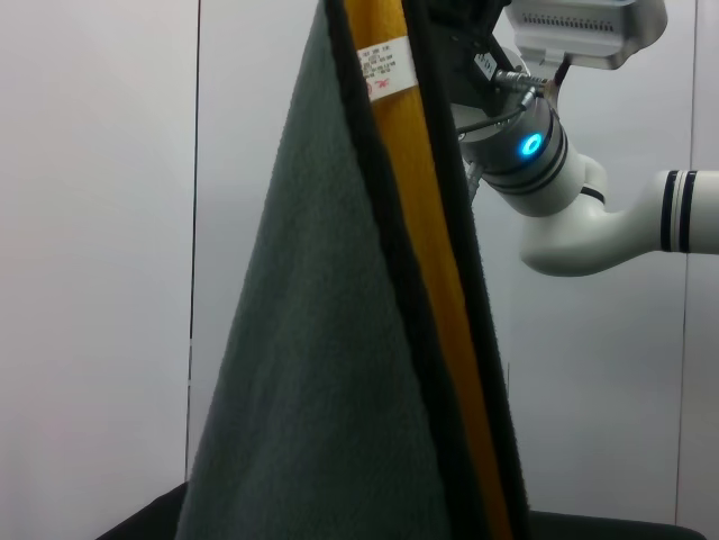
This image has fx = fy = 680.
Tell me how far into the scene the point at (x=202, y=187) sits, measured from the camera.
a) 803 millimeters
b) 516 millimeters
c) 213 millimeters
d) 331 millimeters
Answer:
a)
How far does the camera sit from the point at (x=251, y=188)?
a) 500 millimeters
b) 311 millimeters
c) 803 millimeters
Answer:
c)
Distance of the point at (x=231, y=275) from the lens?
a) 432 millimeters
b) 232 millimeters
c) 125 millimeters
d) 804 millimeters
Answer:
d)
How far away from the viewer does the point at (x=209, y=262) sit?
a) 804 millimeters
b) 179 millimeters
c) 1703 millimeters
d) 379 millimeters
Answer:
a)
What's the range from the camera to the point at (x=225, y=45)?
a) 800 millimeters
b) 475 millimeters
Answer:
a)
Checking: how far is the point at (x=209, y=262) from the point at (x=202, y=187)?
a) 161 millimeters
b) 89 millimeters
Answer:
b)
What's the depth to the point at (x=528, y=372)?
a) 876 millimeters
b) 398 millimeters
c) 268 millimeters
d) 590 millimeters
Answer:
a)
